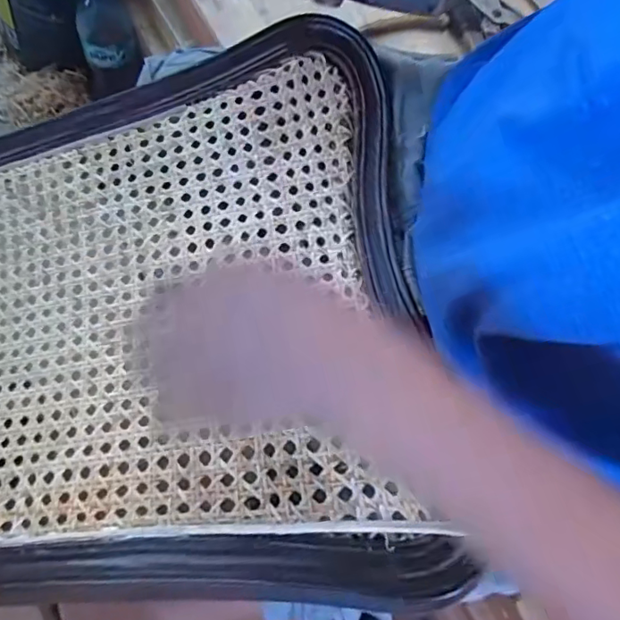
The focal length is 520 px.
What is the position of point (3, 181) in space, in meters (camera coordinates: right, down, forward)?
(-0.279, -0.116, 0.427)

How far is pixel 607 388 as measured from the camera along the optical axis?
26.4cm

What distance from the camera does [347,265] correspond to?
391mm

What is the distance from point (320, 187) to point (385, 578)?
0.259m

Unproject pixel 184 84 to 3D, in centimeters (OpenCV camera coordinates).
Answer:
(-10.5, -19.0, 40.5)

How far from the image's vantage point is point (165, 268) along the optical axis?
0.404 meters

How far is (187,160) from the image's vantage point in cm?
41.0

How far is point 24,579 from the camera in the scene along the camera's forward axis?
13.38 inches

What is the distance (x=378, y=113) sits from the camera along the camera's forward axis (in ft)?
1.322

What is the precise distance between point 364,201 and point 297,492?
21.2cm

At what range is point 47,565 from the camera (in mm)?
343

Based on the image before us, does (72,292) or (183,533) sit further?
(72,292)

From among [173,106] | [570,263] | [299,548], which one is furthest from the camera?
[173,106]

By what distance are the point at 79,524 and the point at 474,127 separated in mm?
364

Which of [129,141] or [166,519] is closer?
[166,519]

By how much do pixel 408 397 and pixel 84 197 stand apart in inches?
12.93

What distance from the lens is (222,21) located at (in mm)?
547

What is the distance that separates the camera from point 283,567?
1.047 ft

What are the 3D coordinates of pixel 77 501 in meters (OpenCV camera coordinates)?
(-0.164, 0.132, 0.360)

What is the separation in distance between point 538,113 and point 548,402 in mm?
139

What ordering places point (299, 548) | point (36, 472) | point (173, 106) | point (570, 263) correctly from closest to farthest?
1. point (570, 263)
2. point (299, 548)
3. point (36, 472)
4. point (173, 106)

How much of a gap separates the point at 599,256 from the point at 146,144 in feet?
1.121

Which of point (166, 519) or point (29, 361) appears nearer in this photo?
point (166, 519)
